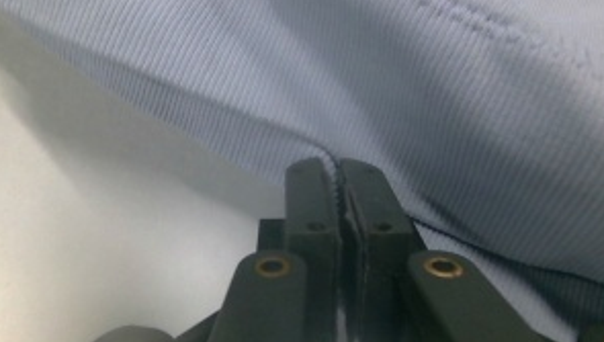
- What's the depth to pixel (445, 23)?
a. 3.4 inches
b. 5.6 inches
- a.
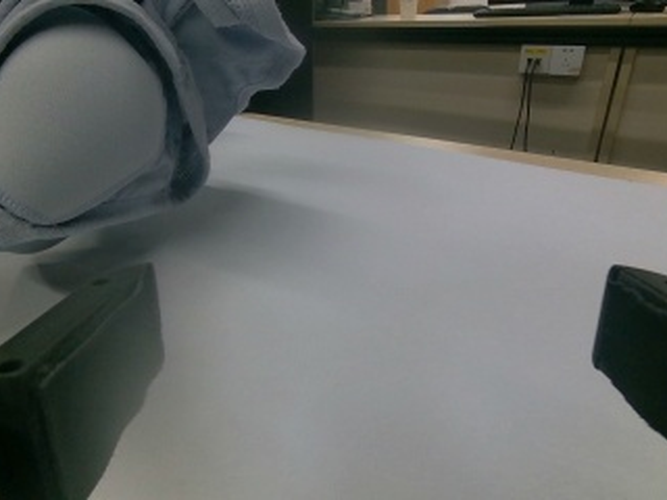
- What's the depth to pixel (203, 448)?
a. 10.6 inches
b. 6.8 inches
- b.
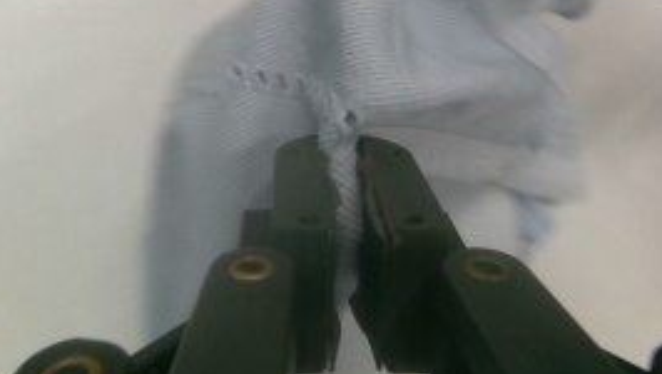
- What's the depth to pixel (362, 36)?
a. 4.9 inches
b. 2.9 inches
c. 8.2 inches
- a.
